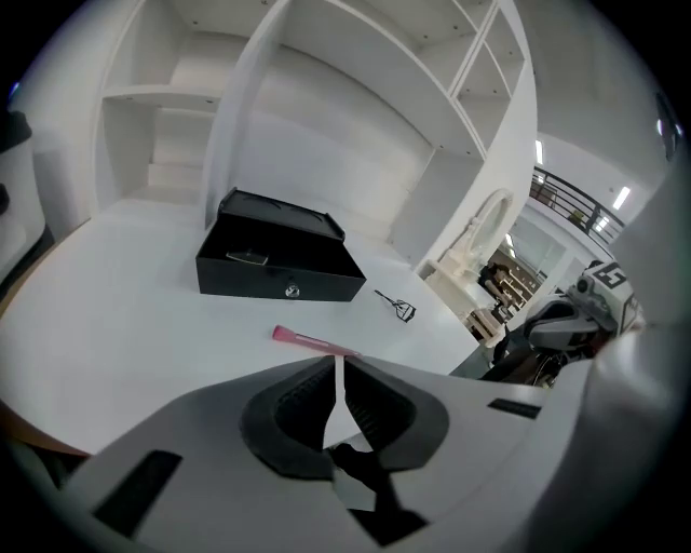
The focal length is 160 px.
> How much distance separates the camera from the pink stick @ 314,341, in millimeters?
Approx. 189 mm.
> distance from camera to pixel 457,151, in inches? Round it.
Approx. 18 in.
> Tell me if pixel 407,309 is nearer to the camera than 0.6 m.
Yes.
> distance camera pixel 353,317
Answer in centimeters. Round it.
Approx. 26 cm.
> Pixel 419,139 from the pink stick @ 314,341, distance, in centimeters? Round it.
Approx. 79 cm.
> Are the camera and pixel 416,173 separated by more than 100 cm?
No.
